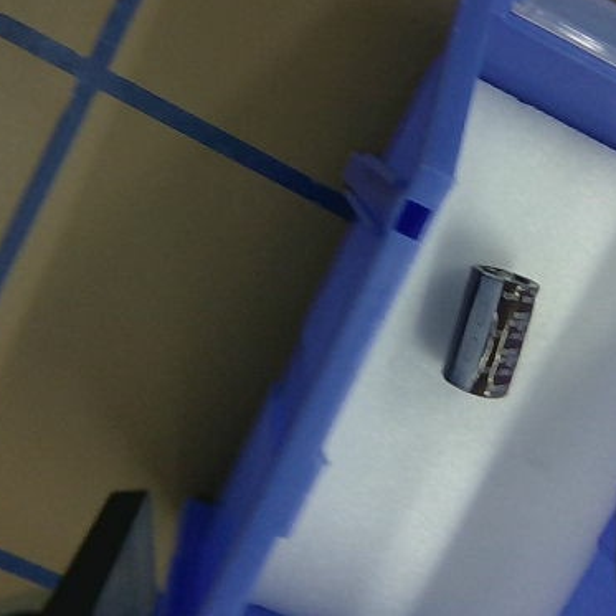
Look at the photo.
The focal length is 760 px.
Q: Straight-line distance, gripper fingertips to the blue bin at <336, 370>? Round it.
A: 9 cm
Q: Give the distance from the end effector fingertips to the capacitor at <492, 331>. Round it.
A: 19 cm
